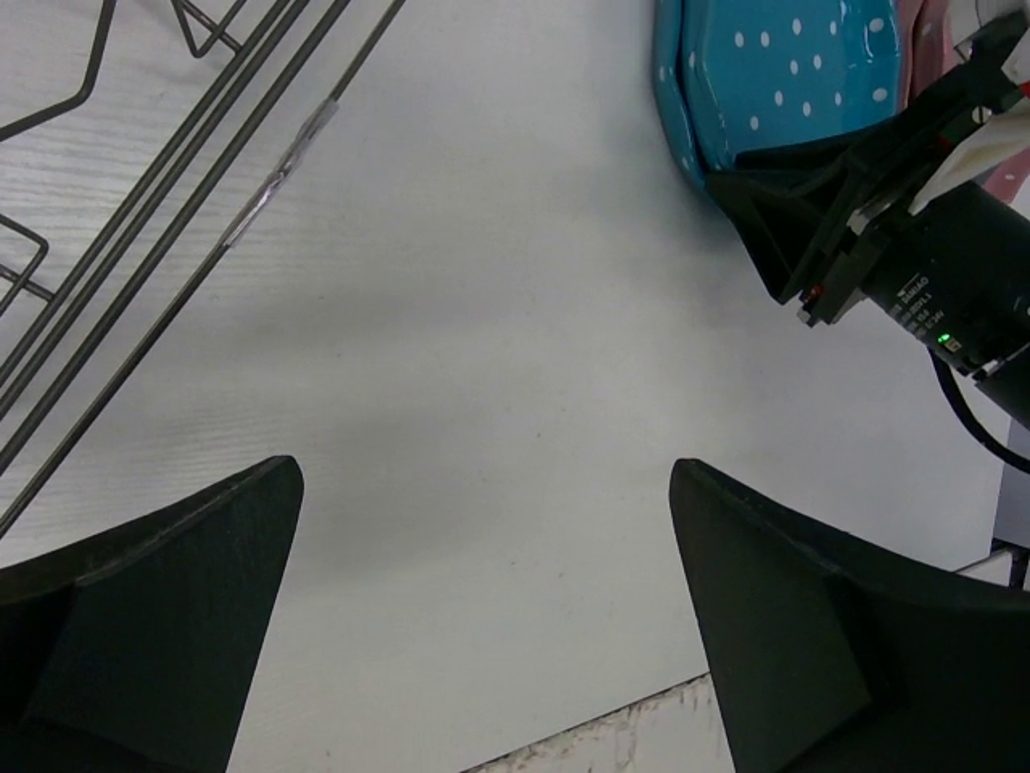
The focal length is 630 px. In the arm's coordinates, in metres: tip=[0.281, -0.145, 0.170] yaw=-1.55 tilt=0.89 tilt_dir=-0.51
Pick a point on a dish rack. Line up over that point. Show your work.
Dish rack: pixel (37, 347)
Where the gripper would land: (311, 390)
Offset right in the image ≈ -0.097 m
Offset up in the image ≈ 0.022 m
Image right, in the arm's axes = (cos(yaw), sin(yaw)) = (cos(-1.55), sin(-1.55)) = (0.021, -1.000)
Image up, in the arm's axes = (-sin(yaw), cos(yaw)) = (1.000, 0.021)
Move = offset right · image right + offset up · image up = -0.097 · (0.021, -1.000) + 0.022 · (1.000, 0.021) = (0.020, 0.097) m
Goal = tip + move = (0.281, -0.145) + (0.020, 0.097) = (0.301, -0.048) m
Length of the move = √(0.020² + 0.097²) = 0.099 m
Lined up to begin with (within 0.02 m)? 0.099 ≥ 0.02, so no
